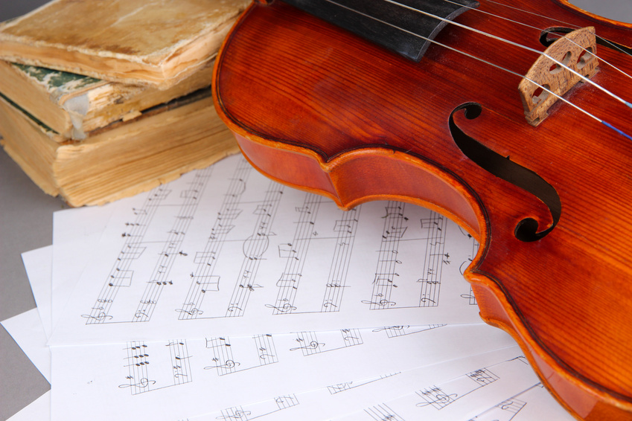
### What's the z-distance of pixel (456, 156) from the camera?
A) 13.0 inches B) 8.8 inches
A

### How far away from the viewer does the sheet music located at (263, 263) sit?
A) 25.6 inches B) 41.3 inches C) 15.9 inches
C

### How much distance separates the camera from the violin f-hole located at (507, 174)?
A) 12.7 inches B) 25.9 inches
A

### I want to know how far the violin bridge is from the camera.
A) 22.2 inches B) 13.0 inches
B

